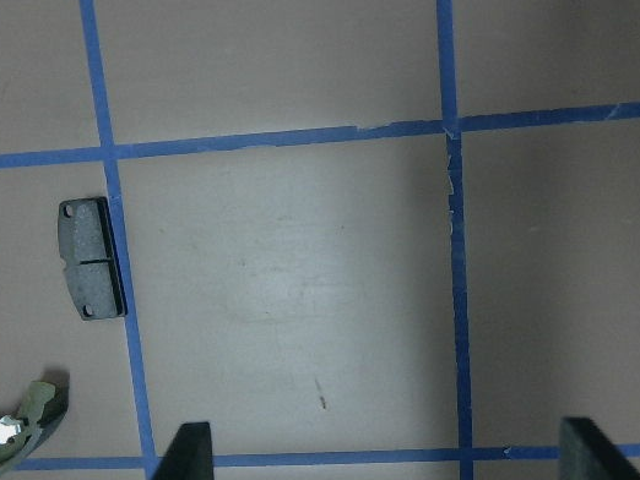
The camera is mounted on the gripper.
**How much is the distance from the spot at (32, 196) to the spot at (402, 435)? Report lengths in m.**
0.323 m

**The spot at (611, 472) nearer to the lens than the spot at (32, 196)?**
yes

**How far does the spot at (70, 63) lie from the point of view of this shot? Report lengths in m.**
0.399 m

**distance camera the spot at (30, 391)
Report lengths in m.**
0.430 m

